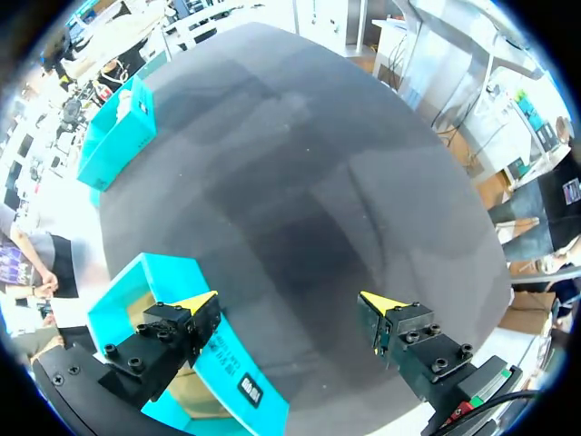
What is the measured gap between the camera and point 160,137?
1.428ft

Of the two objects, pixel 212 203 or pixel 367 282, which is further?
pixel 212 203

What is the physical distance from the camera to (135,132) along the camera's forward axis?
0.373 m

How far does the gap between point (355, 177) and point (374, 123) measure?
0.159 metres

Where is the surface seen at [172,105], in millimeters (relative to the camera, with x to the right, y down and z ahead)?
(-390, -389, 466)

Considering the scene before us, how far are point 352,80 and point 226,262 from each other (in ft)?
1.838

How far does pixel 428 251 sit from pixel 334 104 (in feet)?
1.266

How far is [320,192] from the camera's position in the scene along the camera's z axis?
1.140 ft

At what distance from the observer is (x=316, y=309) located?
30.4cm

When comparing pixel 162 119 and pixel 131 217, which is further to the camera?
pixel 162 119

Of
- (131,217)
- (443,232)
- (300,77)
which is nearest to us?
(443,232)

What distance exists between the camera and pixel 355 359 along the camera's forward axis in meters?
0.274

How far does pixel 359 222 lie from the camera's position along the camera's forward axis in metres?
0.328

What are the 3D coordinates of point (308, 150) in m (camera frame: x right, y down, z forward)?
(0.039, -0.146, 0.369)

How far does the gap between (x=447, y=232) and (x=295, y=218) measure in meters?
0.324

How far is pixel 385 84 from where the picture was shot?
0.397 m

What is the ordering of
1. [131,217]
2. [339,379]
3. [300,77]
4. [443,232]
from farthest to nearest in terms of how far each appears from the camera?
[300,77] → [131,217] → [443,232] → [339,379]

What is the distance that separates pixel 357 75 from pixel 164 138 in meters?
0.585

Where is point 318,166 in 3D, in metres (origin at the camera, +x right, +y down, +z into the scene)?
(0.057, -0.108, 0.359)

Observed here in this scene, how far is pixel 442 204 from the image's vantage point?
0.316 m

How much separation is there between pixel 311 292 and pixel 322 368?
15.7 centimetres

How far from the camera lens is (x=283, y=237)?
13.25 inches

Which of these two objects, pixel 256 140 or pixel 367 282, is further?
pixel 256 140
